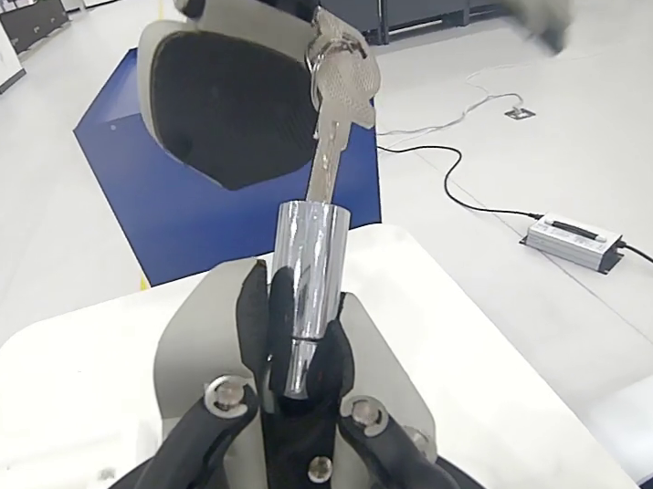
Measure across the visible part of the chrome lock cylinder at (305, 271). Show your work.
Physical size: about 5.0 cm
Endpoints: (290, 397), (315, 201)
Size in pixels = sqrt((315 - 290)^2 + (397 - 201)^2) = 198 px
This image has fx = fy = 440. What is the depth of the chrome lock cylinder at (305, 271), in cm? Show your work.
Depth = focal length * physical size / size in pixels = 440 * 5.0 / 198 = 11.1 cm
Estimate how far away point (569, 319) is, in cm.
125.0
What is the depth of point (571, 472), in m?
0.341
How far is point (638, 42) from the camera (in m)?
2.851
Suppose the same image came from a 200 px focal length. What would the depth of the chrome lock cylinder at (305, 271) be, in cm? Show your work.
Depth = focal length * physical size / size in pixels = 200 * 5.0 / 198 = 5.1 cm
